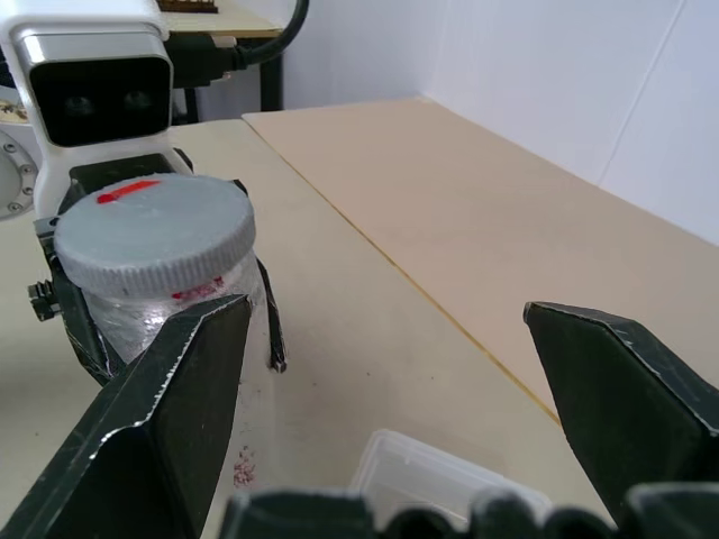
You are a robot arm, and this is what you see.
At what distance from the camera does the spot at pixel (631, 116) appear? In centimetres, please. Roughly 63.0 centimetres.
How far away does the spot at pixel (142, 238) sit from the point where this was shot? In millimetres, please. Close to 108 millimetres.
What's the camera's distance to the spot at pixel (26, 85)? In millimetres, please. That's 125 millimetres.
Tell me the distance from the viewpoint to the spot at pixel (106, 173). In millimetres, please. It's roughly 158 millimetres from the lens.
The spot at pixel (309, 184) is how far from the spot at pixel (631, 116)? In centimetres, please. It comes to 46.9 centimetres.
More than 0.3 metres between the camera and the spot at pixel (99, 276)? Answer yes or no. No
